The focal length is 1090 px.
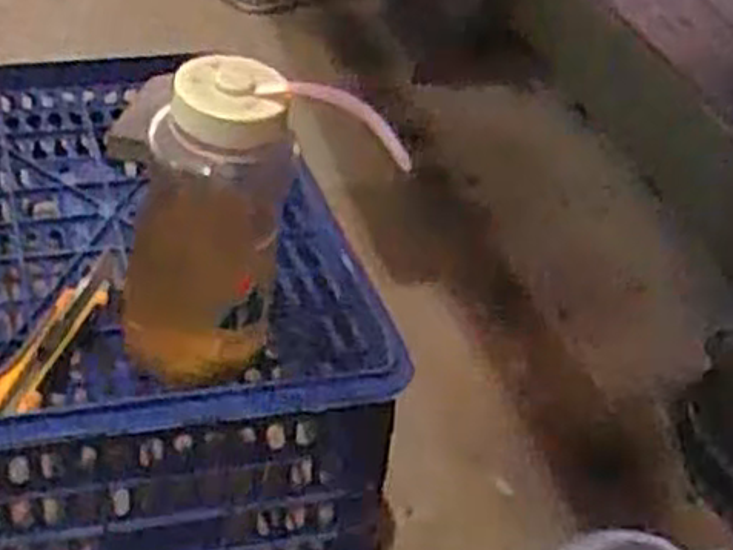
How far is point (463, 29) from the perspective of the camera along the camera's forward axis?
1530mm

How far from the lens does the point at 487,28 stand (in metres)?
1.486

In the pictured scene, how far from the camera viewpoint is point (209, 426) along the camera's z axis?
0.660m

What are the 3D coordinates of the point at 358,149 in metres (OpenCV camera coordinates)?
(-0.009, -0.130, 1.141)

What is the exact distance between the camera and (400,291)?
102.4cm

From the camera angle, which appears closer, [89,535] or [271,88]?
[271,88]

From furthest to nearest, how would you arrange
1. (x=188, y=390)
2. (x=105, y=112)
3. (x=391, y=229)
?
(x=391, y=229) → (x=105, y=112) → (x=188, y=390)

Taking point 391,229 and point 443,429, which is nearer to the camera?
point 443,429

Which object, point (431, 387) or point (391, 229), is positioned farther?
point (391, 229)

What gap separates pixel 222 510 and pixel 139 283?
0.158 m

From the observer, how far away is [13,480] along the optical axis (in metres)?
0.627

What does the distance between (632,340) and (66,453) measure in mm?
588

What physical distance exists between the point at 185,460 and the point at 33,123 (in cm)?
41.2

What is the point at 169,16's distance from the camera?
164.5cm

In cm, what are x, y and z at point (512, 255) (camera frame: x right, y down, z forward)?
(15.3, -2.2, 120.4)

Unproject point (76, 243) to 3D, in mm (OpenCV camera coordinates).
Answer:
(-216, -23, 795)

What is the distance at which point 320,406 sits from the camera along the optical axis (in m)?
0.675

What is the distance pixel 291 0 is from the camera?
1.582m

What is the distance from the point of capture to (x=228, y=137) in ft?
1.911

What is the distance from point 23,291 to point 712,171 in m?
0.738

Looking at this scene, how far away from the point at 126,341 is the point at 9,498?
12.7cm

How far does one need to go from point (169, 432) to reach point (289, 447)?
0.085 meters

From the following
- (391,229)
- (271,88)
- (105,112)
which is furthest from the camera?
(391,229)
